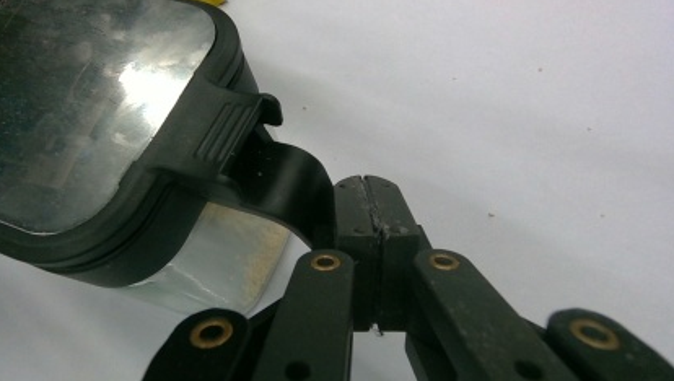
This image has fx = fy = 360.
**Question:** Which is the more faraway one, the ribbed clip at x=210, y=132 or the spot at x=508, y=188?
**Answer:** the spot at x=508, y=188

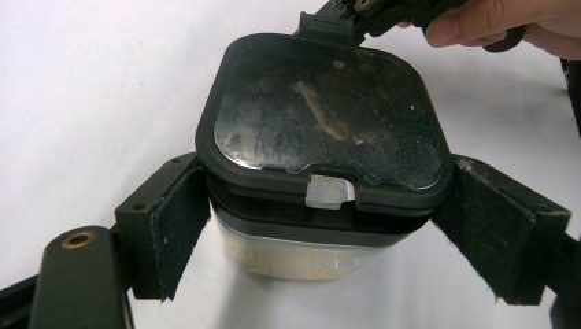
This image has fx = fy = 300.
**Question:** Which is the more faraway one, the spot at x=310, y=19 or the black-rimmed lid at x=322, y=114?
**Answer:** the spot at x=310, y=19

